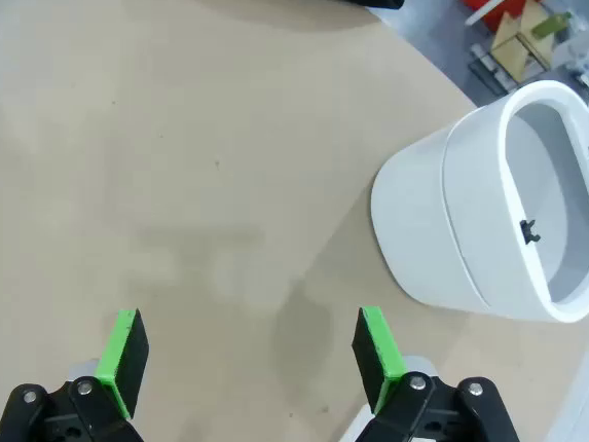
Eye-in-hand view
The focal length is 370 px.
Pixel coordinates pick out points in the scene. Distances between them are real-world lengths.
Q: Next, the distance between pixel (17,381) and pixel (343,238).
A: 0.264 m
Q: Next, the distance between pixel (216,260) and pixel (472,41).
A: 1.853 m
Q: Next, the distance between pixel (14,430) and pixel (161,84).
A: 0.239 m
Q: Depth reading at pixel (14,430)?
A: 0.063 m
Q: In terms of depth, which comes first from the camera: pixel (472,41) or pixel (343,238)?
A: pixel (343,238)
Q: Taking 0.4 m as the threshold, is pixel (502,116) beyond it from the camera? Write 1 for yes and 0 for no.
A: 0
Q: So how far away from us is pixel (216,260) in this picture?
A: 0.245 m
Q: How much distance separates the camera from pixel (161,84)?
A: 0.246 m
